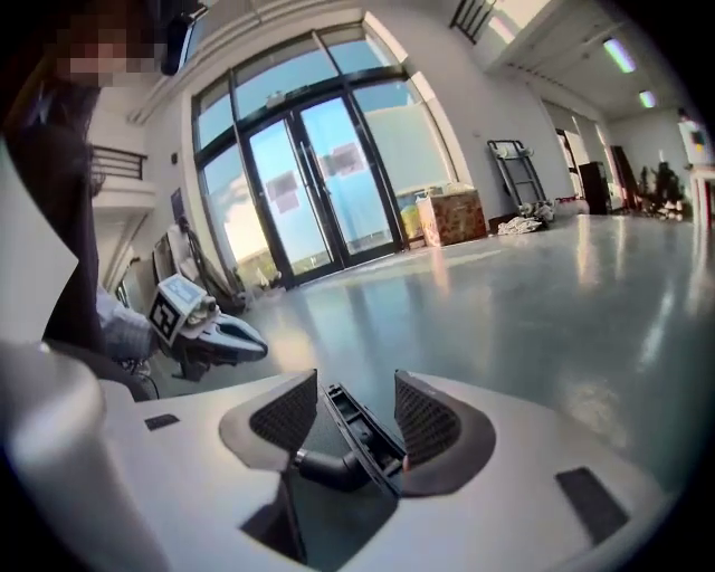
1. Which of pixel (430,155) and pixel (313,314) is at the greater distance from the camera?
pixel (430,155)
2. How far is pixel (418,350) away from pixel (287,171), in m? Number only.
2.53
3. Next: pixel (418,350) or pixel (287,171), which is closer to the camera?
pixel (418,350)
